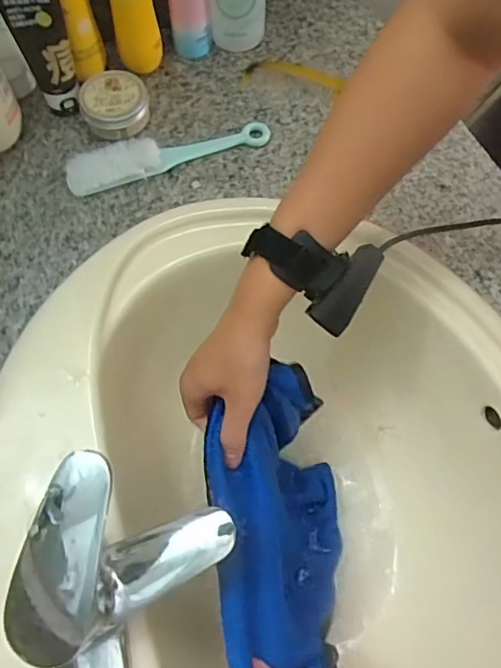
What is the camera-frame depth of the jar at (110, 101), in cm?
55.8
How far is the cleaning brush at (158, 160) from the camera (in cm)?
54.3
